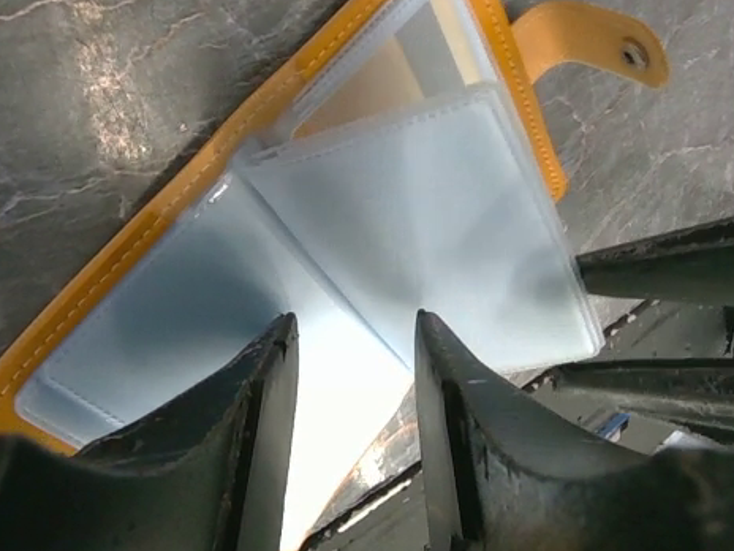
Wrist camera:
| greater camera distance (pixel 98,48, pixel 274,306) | Pixel 274,306. |
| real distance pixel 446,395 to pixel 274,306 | 5.8 cm. |
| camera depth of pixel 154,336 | 13.0 cm. |
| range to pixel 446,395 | 9.7 cm. |
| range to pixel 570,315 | 15.2 cm. |
